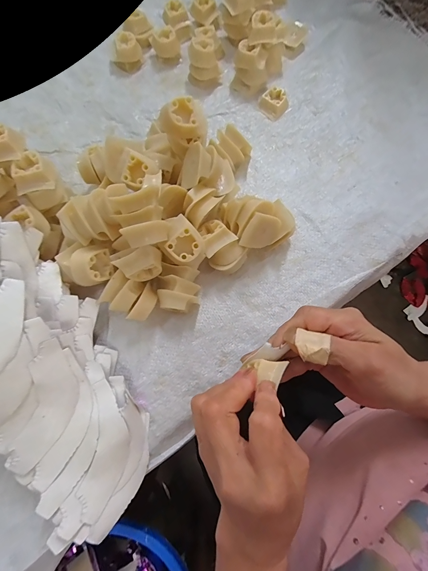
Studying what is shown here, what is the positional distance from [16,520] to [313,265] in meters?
0.395

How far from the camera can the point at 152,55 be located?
42.3cm

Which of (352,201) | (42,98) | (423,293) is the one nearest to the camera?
(352,201)

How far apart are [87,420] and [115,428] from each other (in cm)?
2.7

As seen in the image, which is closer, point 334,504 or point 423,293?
point 334,504

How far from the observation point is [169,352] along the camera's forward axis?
0.291 meters

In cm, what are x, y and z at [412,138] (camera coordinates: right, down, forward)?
(27.7, -20.4, 37.0)

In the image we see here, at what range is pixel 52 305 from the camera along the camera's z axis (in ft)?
0.839

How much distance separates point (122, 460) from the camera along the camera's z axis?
25.1 cm

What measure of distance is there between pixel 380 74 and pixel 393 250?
0.288 m

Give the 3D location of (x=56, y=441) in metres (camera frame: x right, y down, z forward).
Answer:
(-0.143, 0.142, 0.242)

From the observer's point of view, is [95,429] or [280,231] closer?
[95,429]

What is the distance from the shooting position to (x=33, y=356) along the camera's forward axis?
0.222 meters

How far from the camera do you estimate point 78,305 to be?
269mm

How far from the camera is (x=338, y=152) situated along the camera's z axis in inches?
14.44

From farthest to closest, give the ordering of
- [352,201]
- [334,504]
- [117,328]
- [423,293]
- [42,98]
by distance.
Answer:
[423,293] > [42,98] > [352,201] > [117,328] > [334,504]

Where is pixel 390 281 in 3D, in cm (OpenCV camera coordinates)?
(69.5, -1.5, 104.6)

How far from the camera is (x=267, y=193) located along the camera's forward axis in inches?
13.80

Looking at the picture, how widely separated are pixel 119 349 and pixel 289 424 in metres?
0.226

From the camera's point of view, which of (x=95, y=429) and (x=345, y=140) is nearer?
(x=95, y=429)

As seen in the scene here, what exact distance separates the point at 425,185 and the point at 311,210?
0.156 metres

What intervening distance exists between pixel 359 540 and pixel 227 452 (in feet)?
0.467

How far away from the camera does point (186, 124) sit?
0.278 metres
